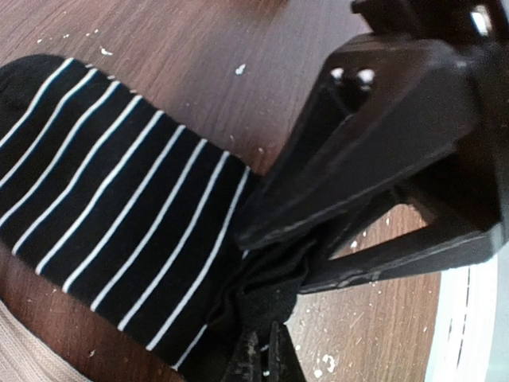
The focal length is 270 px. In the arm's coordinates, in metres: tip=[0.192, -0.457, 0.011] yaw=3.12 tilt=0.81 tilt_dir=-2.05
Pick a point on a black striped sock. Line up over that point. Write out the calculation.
Black striped sock: pixel (119, 202)
Going straight down, the gripper lands at: (264, 335)
Offset right in the image ≈ -0.055 m
Offset up in the image ≈ 0.047 m
Image right, in the arm's axes = (cos(yaw), sin(yaw)) = (cos(3.12), sin(3.12)) = (-1.000, 0.022)
Image up, in the arm's axes = (-sin(yaw), cos(yaw)) = (-0.022, -1.000)
Move = offset right * image right + offset up * image up = -0.055 * (-1.000, 0.022) + 0.047 * (-0.022, -1.000) = (0.054, -0.048) m
Target = tip + move = (0.192, -0.457) + (0.054, -0.048) = (0.246, -0.505) m
Distance to move = sqrt(0.054^2 + (-0.048)^2) = 0.072 m
Lined up before moving (within 0.02 m)? 0.072 >= 0.02, so no
